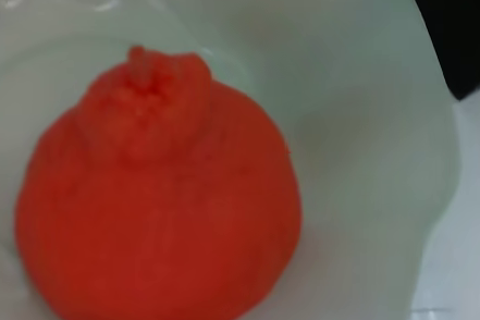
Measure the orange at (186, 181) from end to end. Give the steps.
Real span ≈ 8.1 cm
Edge pixels: (58, 313), (259, 107)
Span in the image = √((259 − 58)² + (313 − 107)²) = 288 px
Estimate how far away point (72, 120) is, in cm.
18.1
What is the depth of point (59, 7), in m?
0.251
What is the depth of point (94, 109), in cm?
16.7
